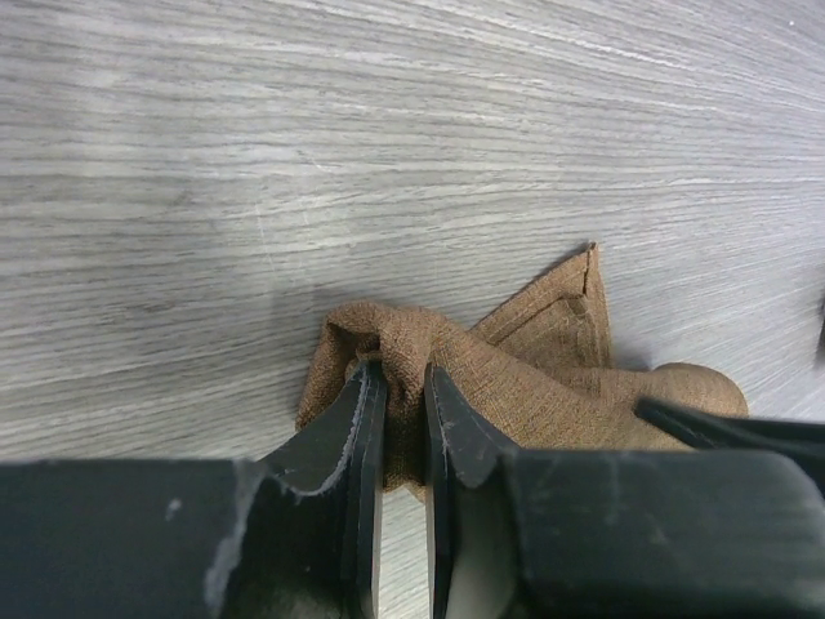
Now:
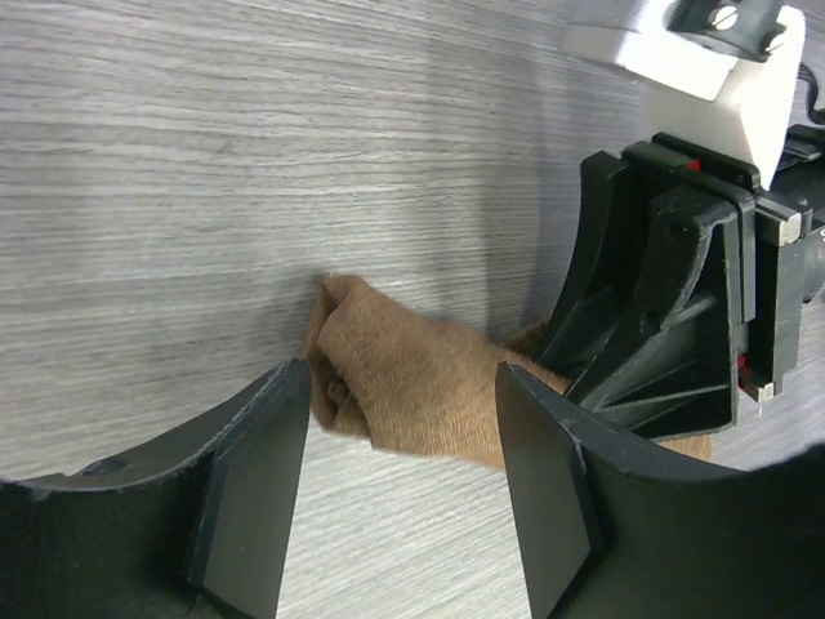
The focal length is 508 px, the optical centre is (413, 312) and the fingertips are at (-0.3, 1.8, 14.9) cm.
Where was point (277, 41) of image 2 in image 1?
[258, 44]
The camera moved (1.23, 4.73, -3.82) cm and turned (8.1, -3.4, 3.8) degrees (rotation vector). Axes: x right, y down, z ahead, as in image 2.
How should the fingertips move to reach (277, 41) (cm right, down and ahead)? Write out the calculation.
In image 1: (258, 44)
Lens distortion: small
Without the rotation = (258, 44) rotated by (-8.1, 3.4, -3.8) degrees = (285, 142)
Shift in y = 142 - 41 = 101 px
Pixels from centre = 142 - 312 = -170 px
Depth = (focal length * move down - pixels from centre * move ahead) / shift = (508 * 4.73 - (-170) * (-3.82)) / 101 = (2402.84 - 649.4) / 101 = 1753.44 / 101 = 17.4 cm
Right of the camera = (x - centre x) * depth / focal length = (277 - 413) * 17.4 / 508 = -4.7 cm
Down from the camera = (y - centre y) * depth / focal length = (41 - 312) * 17.4 / 508 = -9.3 cm
Offset = (right, down, depth) - fingertips = (-4.7, -9.3, 17.4) - (-0.3, 1.8, 14.9) = (-4.4, -11.1, 2.5) cm
Would closing now pinch that exact spot? no
